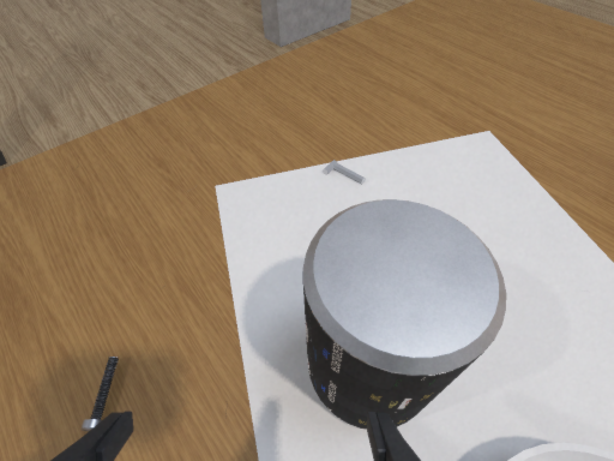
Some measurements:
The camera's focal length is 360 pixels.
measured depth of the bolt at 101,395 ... 8.0 inches
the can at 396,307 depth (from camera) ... 4.8 inches
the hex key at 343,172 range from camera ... 12.4 inches
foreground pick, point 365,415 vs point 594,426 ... point 365,415
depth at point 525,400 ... 8.0 inches
